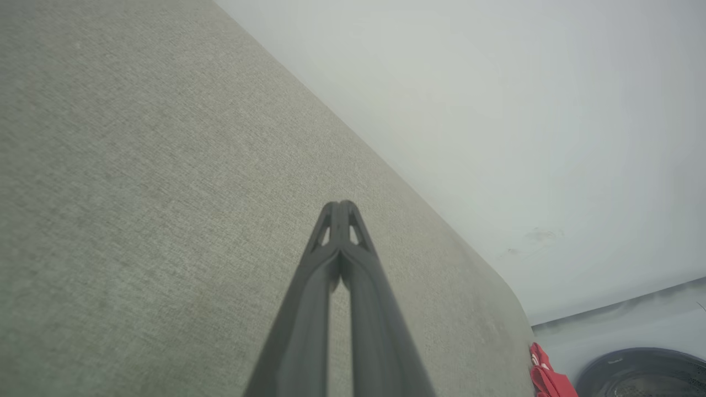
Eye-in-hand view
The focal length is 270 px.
Which is closer: the spot at pixel (596, 363), the small red scrap at (543, 375)?
1) the small red scrap at (543, 375)
2) the spot at pixel (596, 363)
=> 1) the small red scrap at (543, 375)
Let me check the distance from the spot at pixel (487, 274) to the small red scrap at (543, 375).
1) 26mm
2) 184mm
3) 96mm
4) 50mm
=> 2) 184mm
Identify the one closer to the camera: the spot at pixel (528, 197) or the spot at pixel (107, 78).
1) the spot at pixel (107, 78)
2) the spot at pixel (528, 197)
=> 1) the spot at pixel (107, 78)
how about the spot at pixel (268, 259), is it farther than 80mm from the camera
1) Yes
2) No
=> 1) Yes
Which has the larger distance to the camera, the spot at pixel (237, 210) or the spot at pixel (528, 249)?
1) the spot at pixel (528, 249)
2) the spot at pixel (237, 210)
=> 1) the spot at pixel (528, 249)
At what distance from the camera does the spot at pixel (487, 274) appear?
1) 544mm
2) 1111mm
=> 1) 544mm
